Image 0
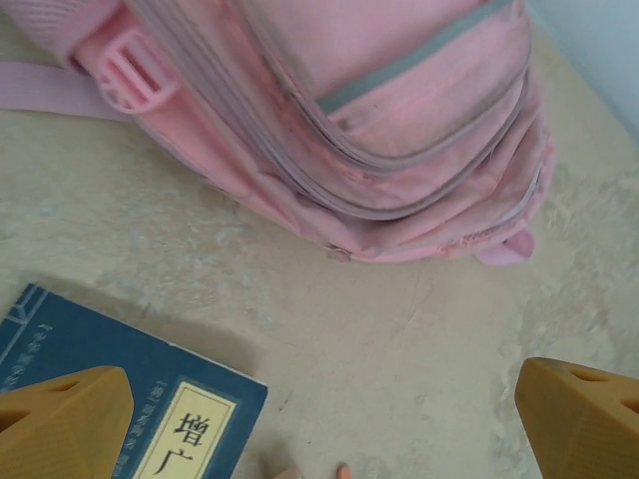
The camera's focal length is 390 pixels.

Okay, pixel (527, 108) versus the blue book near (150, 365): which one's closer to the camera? The nearer one is the blue book near (150, 365).
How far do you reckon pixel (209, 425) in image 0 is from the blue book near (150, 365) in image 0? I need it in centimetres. 4cm or so.
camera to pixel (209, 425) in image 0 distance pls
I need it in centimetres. Looks like 20cm.
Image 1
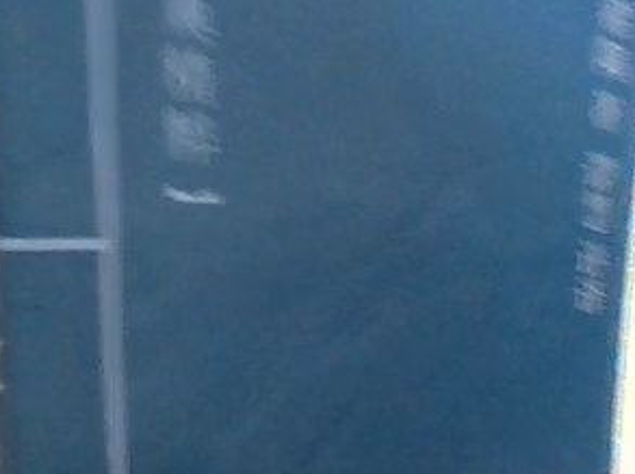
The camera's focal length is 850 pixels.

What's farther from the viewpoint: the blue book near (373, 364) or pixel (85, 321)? the blue book near (373, 364)
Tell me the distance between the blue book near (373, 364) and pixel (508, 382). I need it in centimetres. My estimate is 2cm.
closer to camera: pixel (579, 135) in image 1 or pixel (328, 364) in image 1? Pixel (328, 364) in image 1 is in front.
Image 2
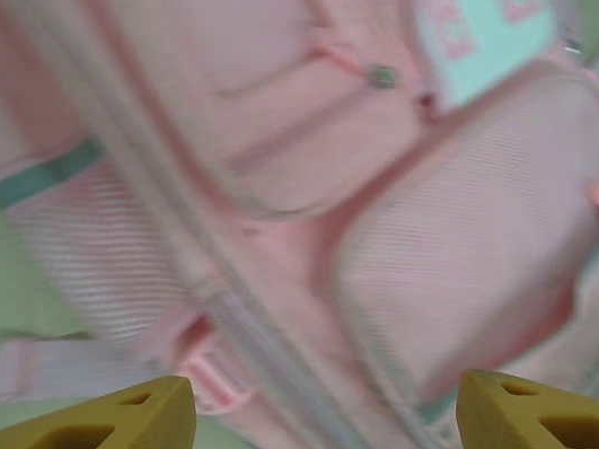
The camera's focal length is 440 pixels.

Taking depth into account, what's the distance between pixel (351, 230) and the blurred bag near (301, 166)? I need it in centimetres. I get 3cm.
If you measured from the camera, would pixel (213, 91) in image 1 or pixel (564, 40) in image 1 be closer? I'd say pixel (213, 91) in image 1.
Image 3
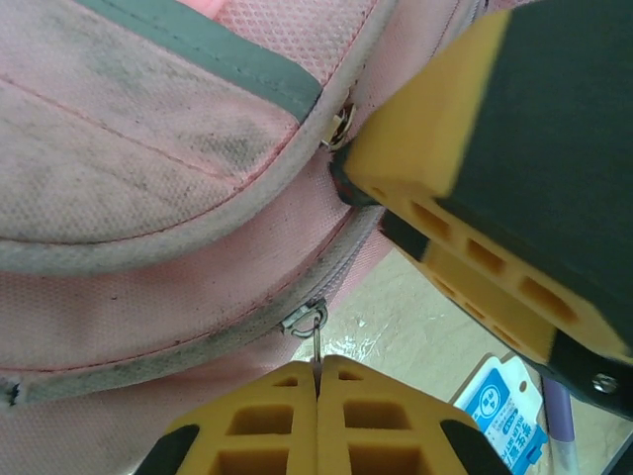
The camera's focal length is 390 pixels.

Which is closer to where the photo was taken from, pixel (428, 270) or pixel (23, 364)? That would be pixel (23, 364).
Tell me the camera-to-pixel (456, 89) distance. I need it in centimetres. Pixel (456, 89) sits about 6cm away.
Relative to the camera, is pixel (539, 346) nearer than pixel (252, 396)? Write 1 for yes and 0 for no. 0
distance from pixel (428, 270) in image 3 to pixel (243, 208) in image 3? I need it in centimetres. About 7cm.
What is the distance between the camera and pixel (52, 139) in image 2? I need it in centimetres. Depth: 16cm.
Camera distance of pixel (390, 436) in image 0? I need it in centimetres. Maybe 27cm.
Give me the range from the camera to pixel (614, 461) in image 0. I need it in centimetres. It's about 6cm away.
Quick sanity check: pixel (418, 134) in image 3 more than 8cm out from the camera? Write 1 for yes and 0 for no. 0
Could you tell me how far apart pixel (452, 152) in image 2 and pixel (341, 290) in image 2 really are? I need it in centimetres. 9cm or so.
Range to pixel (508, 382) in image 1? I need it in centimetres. Somewhere near 10cm.
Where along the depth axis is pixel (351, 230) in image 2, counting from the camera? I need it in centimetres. It's about 19cm away.
